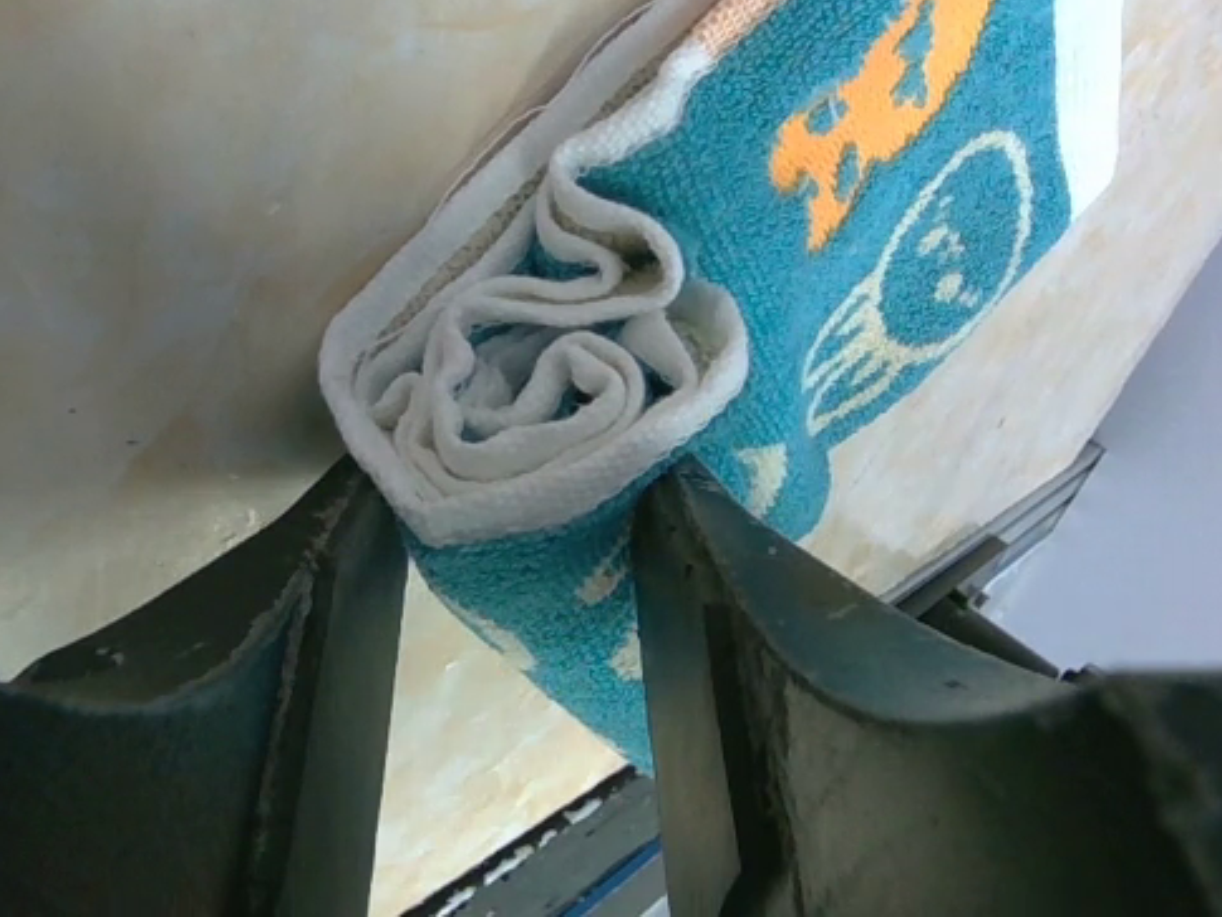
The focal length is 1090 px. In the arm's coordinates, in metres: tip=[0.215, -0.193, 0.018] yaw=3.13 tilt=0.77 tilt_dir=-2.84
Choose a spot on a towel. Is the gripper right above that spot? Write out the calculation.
Towel: pixel (759, 217)
Spot straight below the gripper: (450, 403)
Gap right in the picture ≈ 0.045 m
Gap up in the picture ≈ 0.021 m
Picture right, in the arm's axes = (cos(yaw), sin(yaw)) = (cos(3.13), sin(3.13)) = (-1.000, 0.012)
Picture up, in the arm's axes = (-sin(yaw), cos(yaw)) = (-0.012, -1.000)
Move = gap right × picture right + gap up × picture up = 0.045 × (-1.000, 0.012) + 0.021 × (-0.012, -1.000) = (-0.045, -0.020) m
New position = tip + move = (0.215, -0.193) + (-0.045, -0.020) = (0.170, -0.213) m
Length of the move = √((-0.045)² + (-0.020)²) = 0.049 m
Lined up (within 0.02 m)? 0.049 ≥ 0.02, so no
